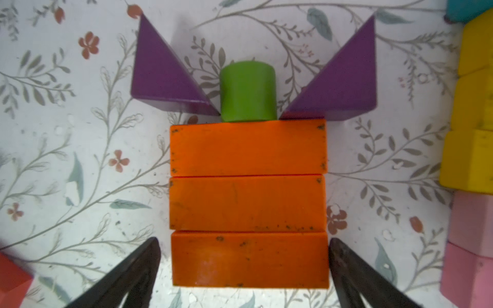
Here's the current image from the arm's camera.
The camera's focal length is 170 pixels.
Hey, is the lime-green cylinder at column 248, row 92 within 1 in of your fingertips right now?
No
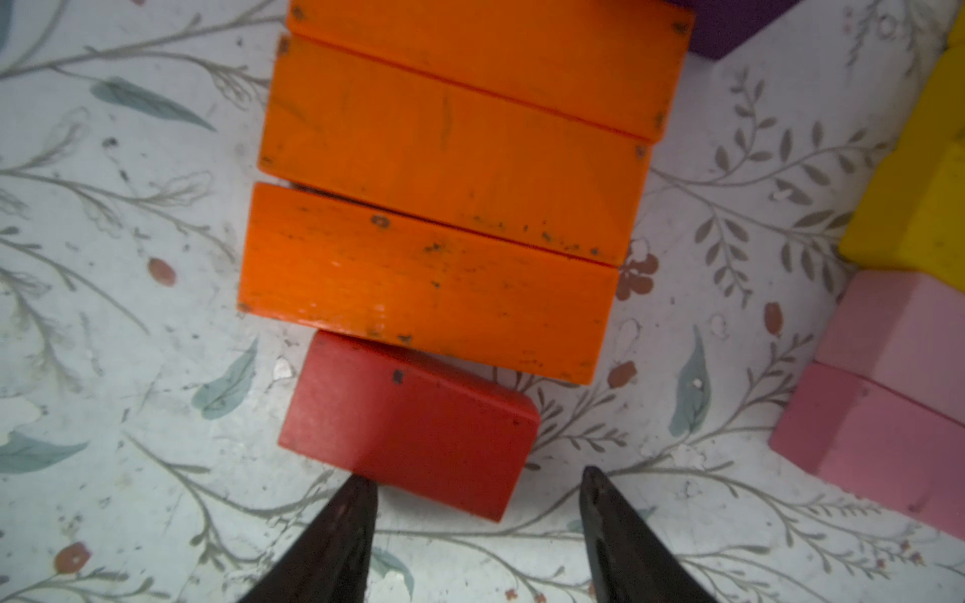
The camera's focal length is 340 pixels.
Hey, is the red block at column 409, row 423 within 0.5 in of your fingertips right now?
No
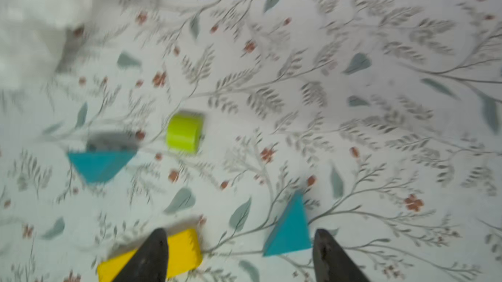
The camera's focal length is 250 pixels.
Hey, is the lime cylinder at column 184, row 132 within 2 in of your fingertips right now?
No
